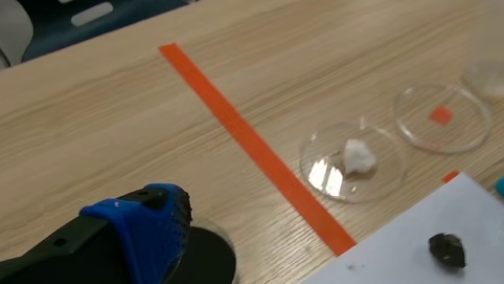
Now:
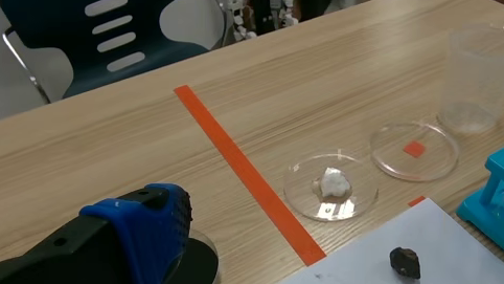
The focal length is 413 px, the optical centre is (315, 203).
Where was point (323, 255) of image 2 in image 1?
[353, 242]
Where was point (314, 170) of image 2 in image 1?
[332, 142]
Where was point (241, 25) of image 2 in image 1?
out of view
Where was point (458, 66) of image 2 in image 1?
[495, 19]
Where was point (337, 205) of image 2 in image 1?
[363, 184]
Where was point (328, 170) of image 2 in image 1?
[350, 142]
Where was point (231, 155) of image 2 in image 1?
[235, 126]
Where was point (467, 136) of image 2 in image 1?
[498, 100]
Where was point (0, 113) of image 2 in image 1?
out of view
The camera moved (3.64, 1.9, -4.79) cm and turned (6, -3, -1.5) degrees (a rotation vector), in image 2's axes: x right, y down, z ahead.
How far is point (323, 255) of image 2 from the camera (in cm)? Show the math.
Match in image 1: (353, 242)
Lens distortion: small
With the camera's turn undone = (353, 242) rotated by (-6, 3, 1.5) degrees = (374, 288)
Disparity in x = 374 − 323 = 51 px
Pixels from centre = 374 − 315 = 59 px
Depth = (focal length × move right − pixels from centre × move ahead) / disparity = (413 × 3.64 − 59 × (-4.79)) / 51 = (1503.32 − (-282.61)) / 51 = 1785.93 / 51 = 35.0 cm
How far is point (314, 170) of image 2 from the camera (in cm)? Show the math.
Match in image 1: (332, 142)
Lens distortion: small
With the camera's turn undone = (332, 142) rotated by (-6, 3, 1.5) degrees = (354, 186)
Disparity in x = 354 − 314 = 40 px
Pixels from centre = 354 − 315 = 39 px
Depth = (focal length × move right − pixels from centre × move ahead) / disparity = (413 × 3.64 − 39 × (-4.79)) / 40 = (1503.32 − (-186.81)) / 40 = 1690.13 / 40 = 42.3 cm
